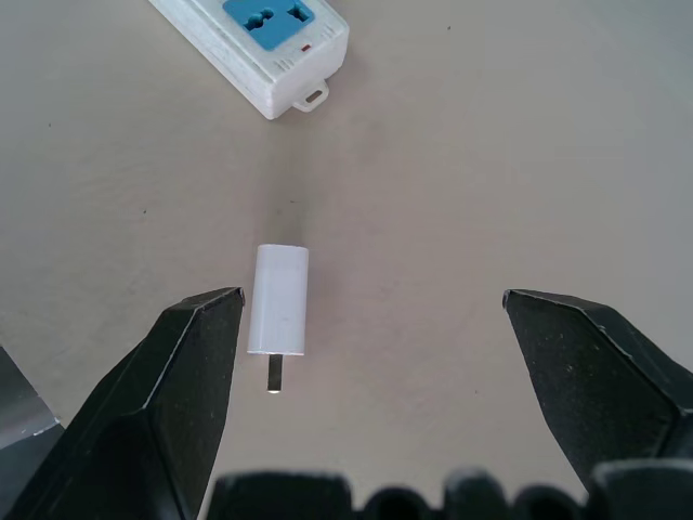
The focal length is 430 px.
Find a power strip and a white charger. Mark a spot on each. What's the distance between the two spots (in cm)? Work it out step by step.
Power strip: pixel (260, 44), depth ≈ 19.9 cm
White charger: pixel (277, 300), depth ≈ 17.5 cm
Offset across the image ≈ 11.8 cm
Depth offset = 19.9 - 17.5 = 2.4 cm
Straight-line distance = √(offset across the image² + depth offset²) = √(11.8² + 2.4²) = 12.0 cm
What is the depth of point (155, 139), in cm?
21.2
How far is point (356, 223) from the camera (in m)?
0.220
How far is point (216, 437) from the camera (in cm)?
8.2
